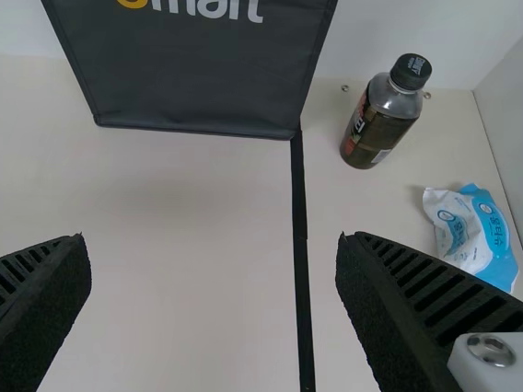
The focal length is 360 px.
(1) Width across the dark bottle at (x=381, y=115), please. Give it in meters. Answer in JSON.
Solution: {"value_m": 0.069}
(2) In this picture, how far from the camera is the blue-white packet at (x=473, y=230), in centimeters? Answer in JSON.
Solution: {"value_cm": 42.6}
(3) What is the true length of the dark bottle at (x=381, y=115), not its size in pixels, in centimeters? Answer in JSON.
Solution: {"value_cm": 16.7}
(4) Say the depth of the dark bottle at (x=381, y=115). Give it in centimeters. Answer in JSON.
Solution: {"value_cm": 42.3}
